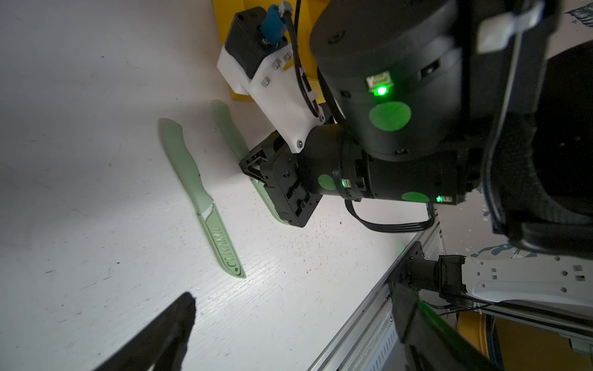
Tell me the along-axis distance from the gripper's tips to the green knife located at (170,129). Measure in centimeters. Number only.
14.2
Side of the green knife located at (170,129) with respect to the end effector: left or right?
left
